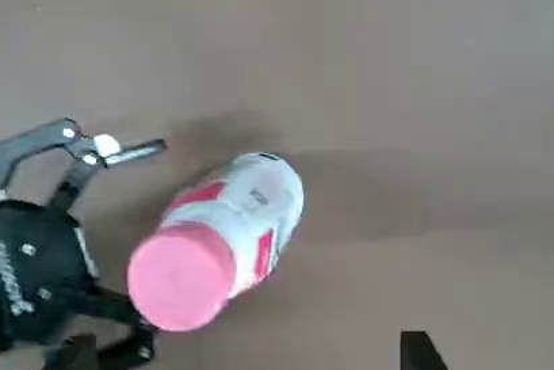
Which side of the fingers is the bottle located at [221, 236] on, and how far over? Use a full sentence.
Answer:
The side offset from the fingertips to the bottle located at [221, 236] works out to 17 millimetres left.
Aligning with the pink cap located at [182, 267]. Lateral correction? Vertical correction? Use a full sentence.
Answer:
The horizontal and vertical correction to target the pink cap located at [182, 267] is 30 millimetres left and 6 millimetres up.
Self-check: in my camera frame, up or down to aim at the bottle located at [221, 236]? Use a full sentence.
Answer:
Pointing the TCP at the bottle located at [221, 236] means moving it in the image up.
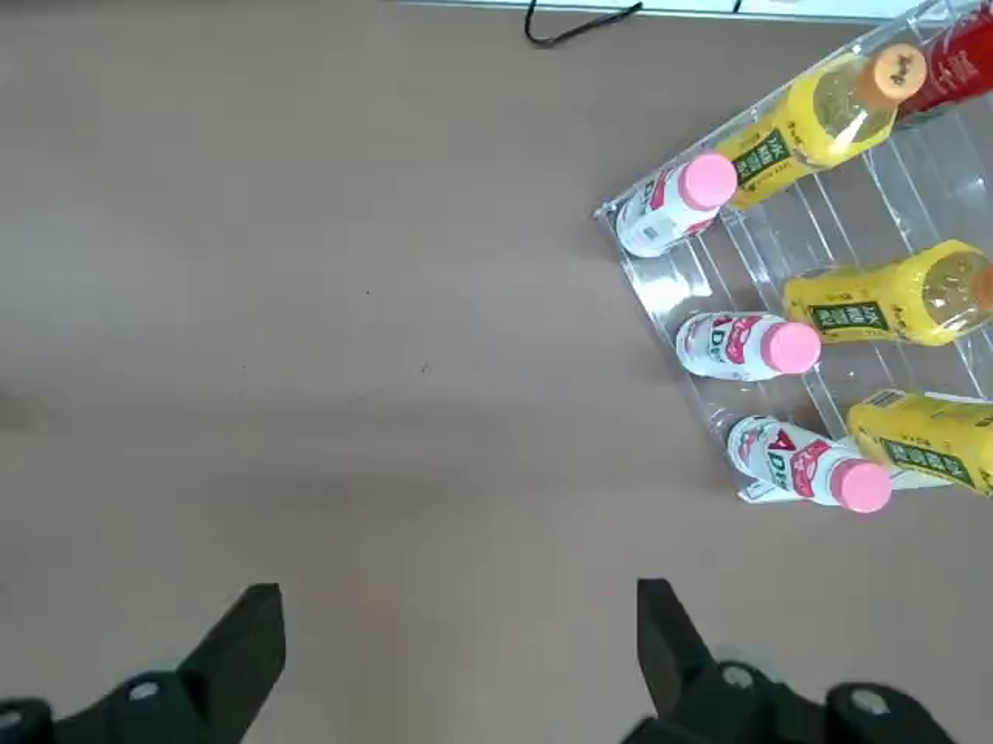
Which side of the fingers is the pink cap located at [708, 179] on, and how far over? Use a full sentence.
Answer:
The side offset from the fingertips to the pink cap located at [708, 179] works out to 161 millimetres right.
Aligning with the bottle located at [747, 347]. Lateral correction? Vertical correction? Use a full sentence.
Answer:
The horizontal and vertical correction to target the bottle located at [747, 347] is 206 millimetres right and 38 millimetres up.
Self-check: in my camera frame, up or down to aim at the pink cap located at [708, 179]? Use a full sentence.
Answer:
Pointing the TCP at the pink cap located at [708, 179] means moving it in the image up.
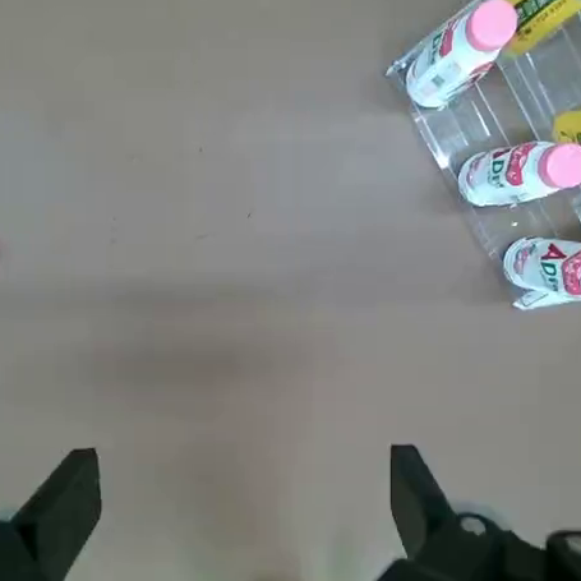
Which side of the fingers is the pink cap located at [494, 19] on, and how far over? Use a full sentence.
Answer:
The side offset from the fingertips to the pink cap located at [494, 19] works out to 194 millimetres right.
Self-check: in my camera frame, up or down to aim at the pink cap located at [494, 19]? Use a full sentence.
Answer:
Pointing the TCP at the pink cap located at [494, 19] means moving it in the image up.
